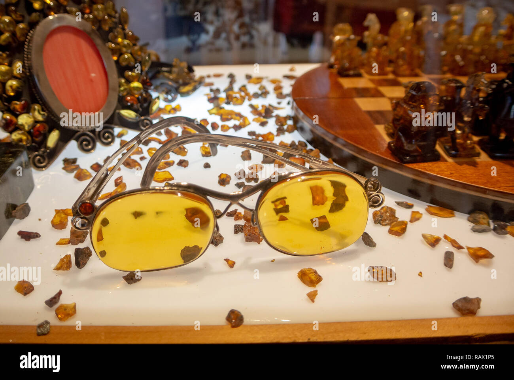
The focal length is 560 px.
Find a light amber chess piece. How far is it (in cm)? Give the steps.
Pixel: (375, 48)
Opposite edges: (371, 13), (377, 75)
Size in pixels = √((377 - 371)² + (75 - 13)²) = 62 px
True size ≈ 5.3 cm
Depth = focal length × true size / size in pixels = 560 × 5.3 / 62 = 47.9 cm
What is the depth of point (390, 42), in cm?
49.1
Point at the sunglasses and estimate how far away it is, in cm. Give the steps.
Pixel: (193, 217)
Opposite edges: (74, 214), (383, 198)
Size in pixels = √((383 - 74)² + (214 - 198)²) = 309 px
True size ≈ 14.5 cm
Depth = focal length × true size / size in pixels = 560 × 14.5 / 309 = 26.3 cm
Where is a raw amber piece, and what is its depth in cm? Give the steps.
Pixel: (440, 211)
Opposite edges: (425, 208), (454, 215)
Size in pixels = √((454 - 425)² + (215 - 208)²) = 30 px
True size ≈ 1.6 cm
Depth = focal length × true size / size in pixels = 560 × 1.6 / 30 = 29.9 cm
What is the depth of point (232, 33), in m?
0.554
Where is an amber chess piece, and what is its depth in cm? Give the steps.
Pixel: (416, 124)
Opposite edges: (412, 162), (421, 81)
Size in pixels = √((421 - 412)² + (162 - 81)²) = 81 px
True size ≈ 4.6 cm
Depth = focal length × true size / size in pixels = 560 × 4.6 / 81 = 31.8 cm
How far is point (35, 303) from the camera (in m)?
0.260
